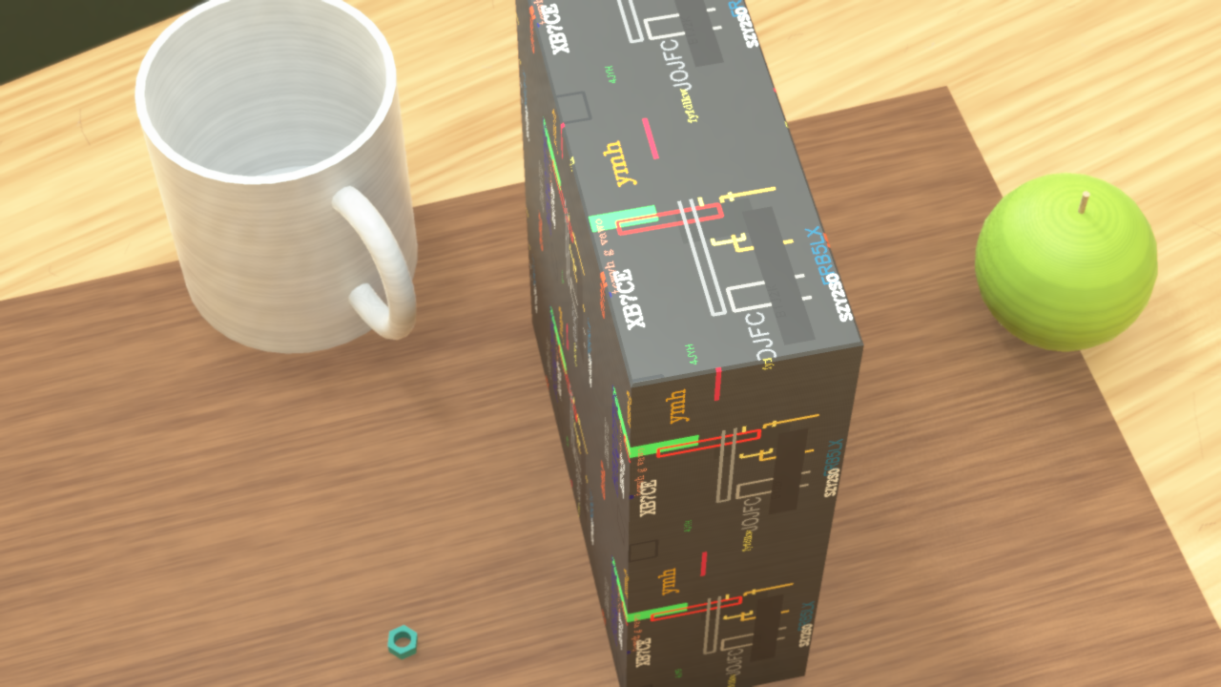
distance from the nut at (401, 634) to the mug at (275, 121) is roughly 0.22 m
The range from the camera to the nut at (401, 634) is 0.73 m.
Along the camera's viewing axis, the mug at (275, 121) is 0.82 m out.
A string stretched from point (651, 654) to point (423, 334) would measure 0.18 m.
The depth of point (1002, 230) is 0.77 m.
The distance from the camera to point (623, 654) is 0.69 m.
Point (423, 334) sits 0.81 m from the camera.
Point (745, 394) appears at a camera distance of 0.57 m.
